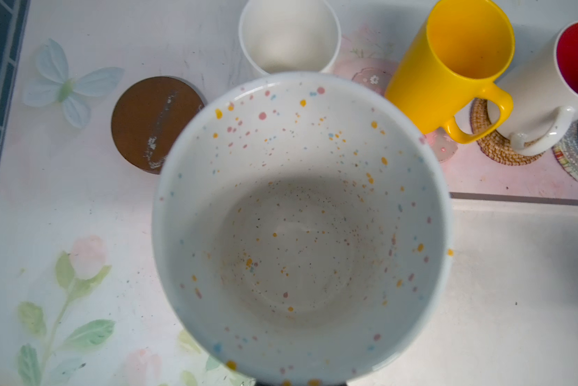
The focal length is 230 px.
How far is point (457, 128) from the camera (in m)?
0.268
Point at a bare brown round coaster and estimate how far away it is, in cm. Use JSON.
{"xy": [154, 123], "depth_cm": 27.5}
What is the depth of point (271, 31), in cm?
21.7
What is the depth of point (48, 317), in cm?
24.8
